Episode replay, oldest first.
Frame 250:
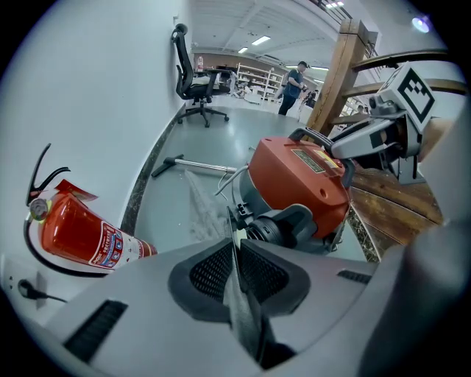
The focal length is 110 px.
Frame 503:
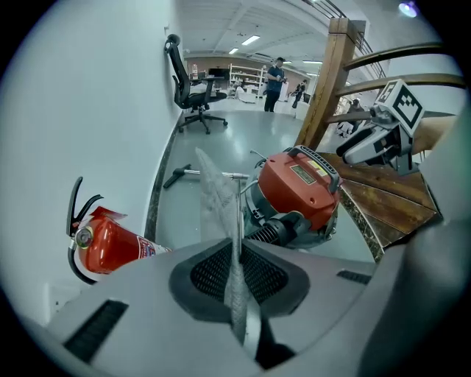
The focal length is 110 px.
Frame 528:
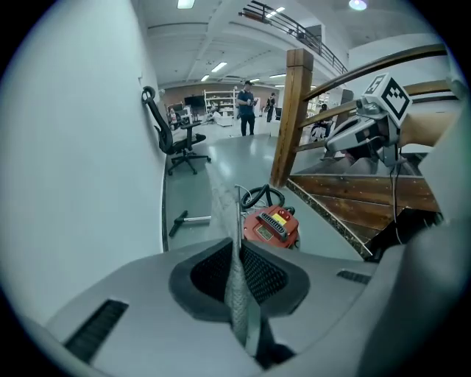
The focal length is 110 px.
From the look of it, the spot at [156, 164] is 1.10 metres from the camera.
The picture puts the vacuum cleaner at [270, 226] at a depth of 0.39 metres.
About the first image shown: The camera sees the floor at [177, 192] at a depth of 0.57 metres.
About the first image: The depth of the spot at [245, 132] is 1.22 metres.
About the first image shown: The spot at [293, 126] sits 1.88 metres from the camera.
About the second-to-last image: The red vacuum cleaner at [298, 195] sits 0.18 metres from the camera.
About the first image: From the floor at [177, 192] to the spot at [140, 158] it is 0.30 metres.
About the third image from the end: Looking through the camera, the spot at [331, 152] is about 0.14 metres away.
